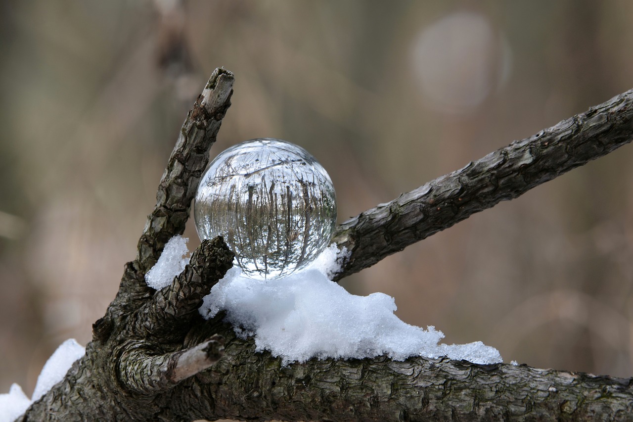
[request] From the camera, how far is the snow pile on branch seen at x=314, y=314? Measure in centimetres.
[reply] about 38.1 cm
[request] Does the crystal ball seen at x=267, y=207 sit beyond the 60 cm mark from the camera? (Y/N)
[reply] N
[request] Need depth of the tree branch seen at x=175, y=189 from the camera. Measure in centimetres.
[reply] about 42.0 cm
